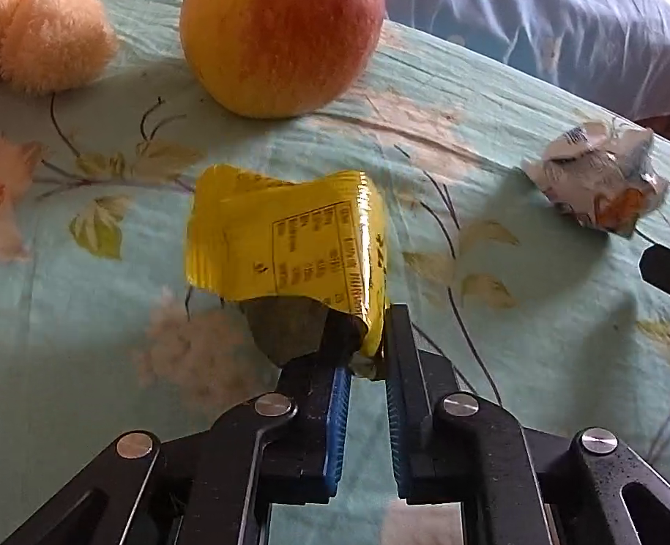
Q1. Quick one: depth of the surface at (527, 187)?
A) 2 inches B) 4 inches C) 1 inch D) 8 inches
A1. D) 8 inches

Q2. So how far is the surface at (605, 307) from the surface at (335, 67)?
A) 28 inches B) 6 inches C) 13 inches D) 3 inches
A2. B) 6 inches

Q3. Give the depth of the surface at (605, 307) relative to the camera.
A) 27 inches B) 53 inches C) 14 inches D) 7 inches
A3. D) 7 inches

